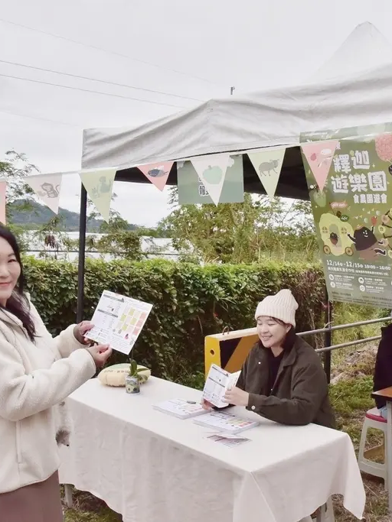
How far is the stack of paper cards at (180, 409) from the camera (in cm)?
285.2
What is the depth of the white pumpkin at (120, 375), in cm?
338.7
